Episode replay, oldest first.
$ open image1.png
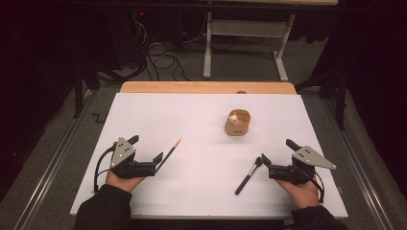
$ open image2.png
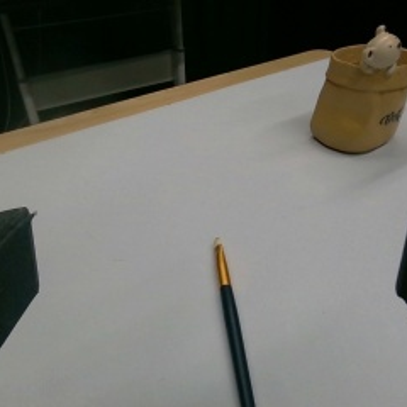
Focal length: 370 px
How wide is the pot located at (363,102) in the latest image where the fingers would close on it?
It's about 73 mm across.
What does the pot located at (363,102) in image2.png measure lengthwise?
It's about 103 mm long.
